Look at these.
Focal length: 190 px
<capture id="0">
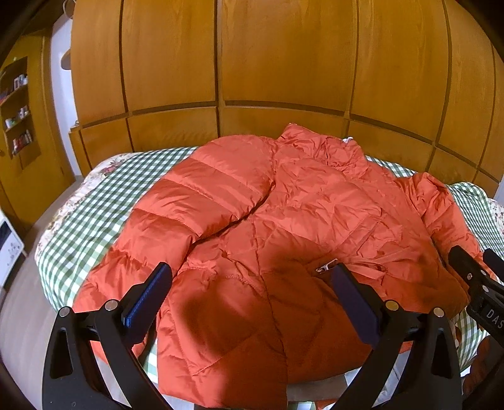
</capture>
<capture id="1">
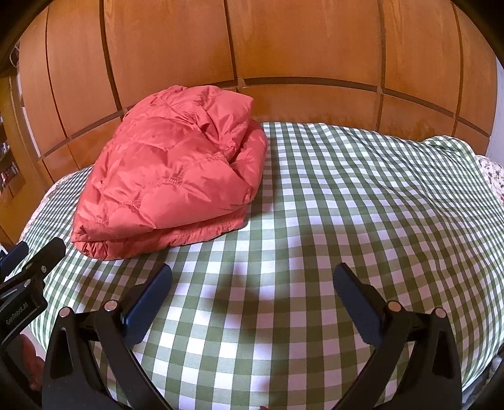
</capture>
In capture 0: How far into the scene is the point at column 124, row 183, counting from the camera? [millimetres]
414 millimetres
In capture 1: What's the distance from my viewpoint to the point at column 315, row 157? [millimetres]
339 millimetres
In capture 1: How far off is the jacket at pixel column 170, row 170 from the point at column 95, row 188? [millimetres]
118 millimetres
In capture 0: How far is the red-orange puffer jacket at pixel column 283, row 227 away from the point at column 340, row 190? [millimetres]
109 millimetres
